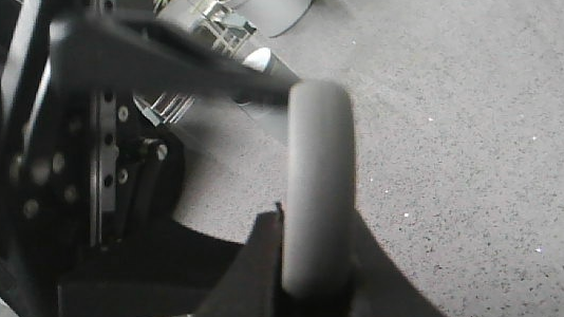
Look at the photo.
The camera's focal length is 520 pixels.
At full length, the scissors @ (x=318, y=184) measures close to 3.6cm.
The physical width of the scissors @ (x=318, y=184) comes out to 1.1cm.
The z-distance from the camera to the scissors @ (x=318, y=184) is 8.2cm.
